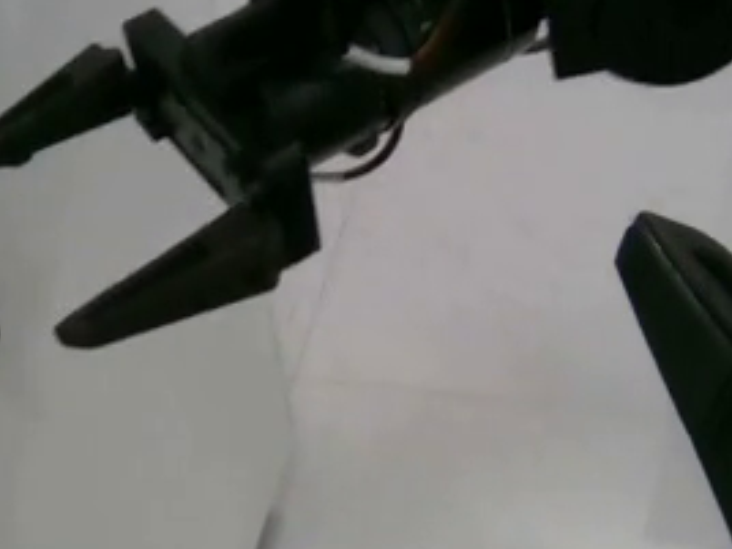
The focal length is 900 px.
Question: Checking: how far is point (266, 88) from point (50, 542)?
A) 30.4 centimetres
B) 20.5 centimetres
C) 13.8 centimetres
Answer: A

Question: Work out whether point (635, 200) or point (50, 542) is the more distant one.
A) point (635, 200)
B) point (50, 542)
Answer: A

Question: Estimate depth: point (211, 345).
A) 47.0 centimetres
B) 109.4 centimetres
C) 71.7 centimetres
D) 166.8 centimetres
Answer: C

